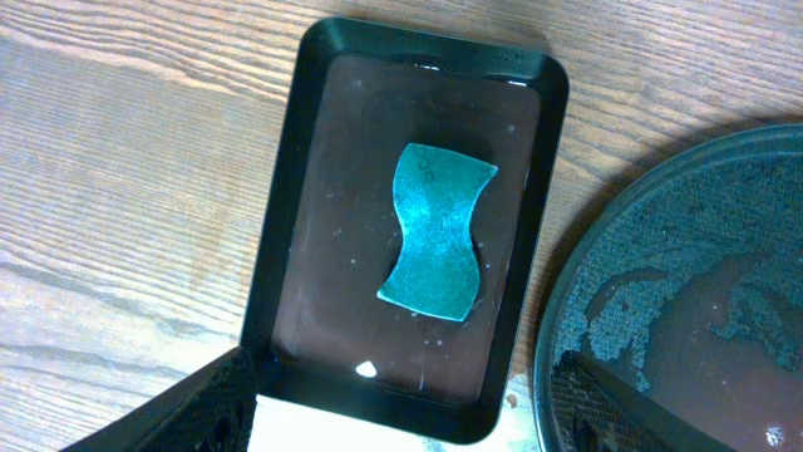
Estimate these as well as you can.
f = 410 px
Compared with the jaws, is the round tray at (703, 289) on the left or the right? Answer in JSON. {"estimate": "right"}
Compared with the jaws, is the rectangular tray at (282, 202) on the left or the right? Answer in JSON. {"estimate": "left"}
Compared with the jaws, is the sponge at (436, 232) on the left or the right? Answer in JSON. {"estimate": "right"}
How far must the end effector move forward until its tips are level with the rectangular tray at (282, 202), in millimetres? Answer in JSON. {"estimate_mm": 213}
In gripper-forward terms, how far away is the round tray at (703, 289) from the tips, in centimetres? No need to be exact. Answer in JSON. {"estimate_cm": 18}
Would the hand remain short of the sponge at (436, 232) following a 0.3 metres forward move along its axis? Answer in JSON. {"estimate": false}
